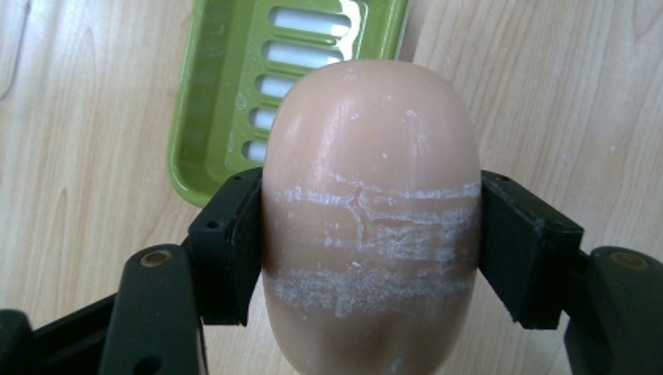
(1) Determine the distance from pixel (424, 185) to the tan soap bar at (371, 203). Report lengths in mm.
Solution: About 12 mm
(2) What depth would a depth sensor at the camera report for the tan soap bar at (371, 203) in mm?
Solution: About 71 mm
(3) Which lies at the greater depth: pixel (119, 32) or pixel (526, 167)?
Solution: Pixel (119, 32)
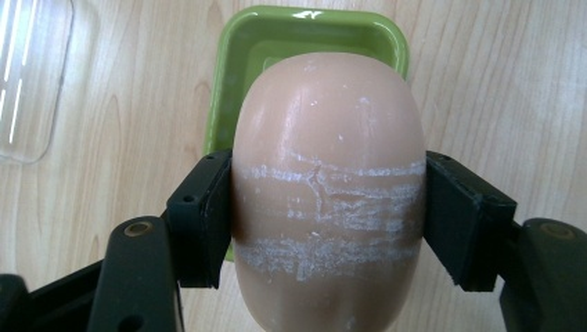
(4) Determine the distance from the smooth pinkish oval soap bar at (328, 187) to pixel (188, 51). Report lengths in mm.
Solution: About 159 mm
(5) What depth would a depth sensor at the camera report for pixel (547, 71) in mm?
Solution: About 153 mm
(6) Which lies at the greater depth: the smooth pinkish oval soap bar at (328, 187) or pixel (130, 22)?
Solution: Pixel (130, 22)
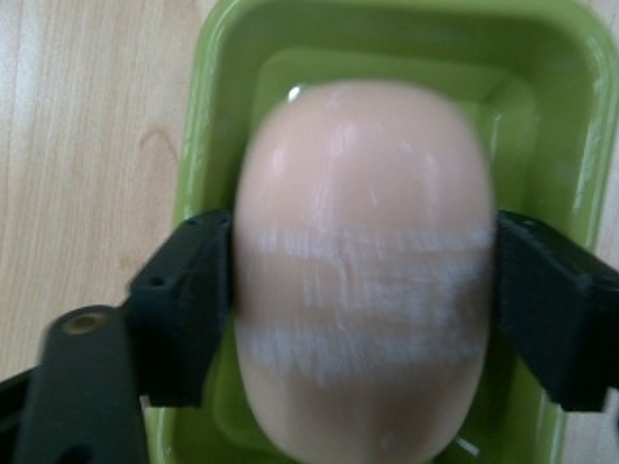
(7) Determine the distance from pixel (548, 305) to the green soap dish at (583, 117). Report lengths in mm.
Solution: About 44 mm
(8) What depth would a depth sensor at the camera report for pixel (305, 340) in mm?
Solution: About 75 mm
(9) Which lies at the greater depth: pixel (162, 123) or the green soap dish at (583, 117)?
Solution: Pixel (162, 123)
